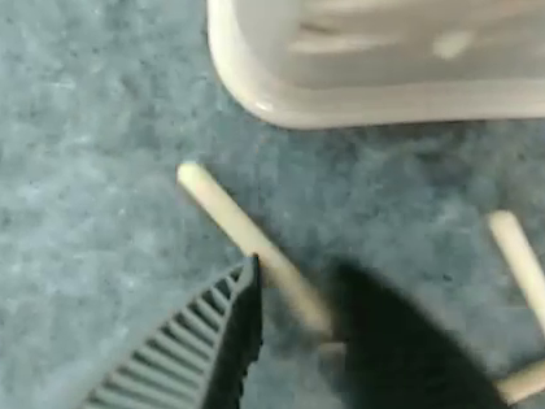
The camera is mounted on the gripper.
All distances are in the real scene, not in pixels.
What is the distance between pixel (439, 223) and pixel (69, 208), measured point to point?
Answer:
about 3.1 in
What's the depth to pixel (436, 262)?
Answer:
about 5.2 in
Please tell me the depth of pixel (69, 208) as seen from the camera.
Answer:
about 4.9 in
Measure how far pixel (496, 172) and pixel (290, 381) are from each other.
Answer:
about 2.6 in
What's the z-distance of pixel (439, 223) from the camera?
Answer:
about 5.1 in
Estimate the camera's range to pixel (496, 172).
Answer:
about 5.1 in
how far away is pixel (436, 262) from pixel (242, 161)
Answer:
about 2.0 in
